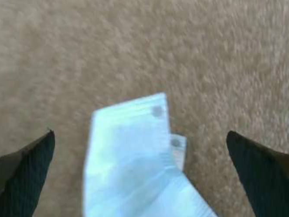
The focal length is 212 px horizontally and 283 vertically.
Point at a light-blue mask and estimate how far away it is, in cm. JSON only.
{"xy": [142, 193], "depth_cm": 18.3}
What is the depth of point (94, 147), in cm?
19.9
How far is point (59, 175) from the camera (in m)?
0.223
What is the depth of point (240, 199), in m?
0.177
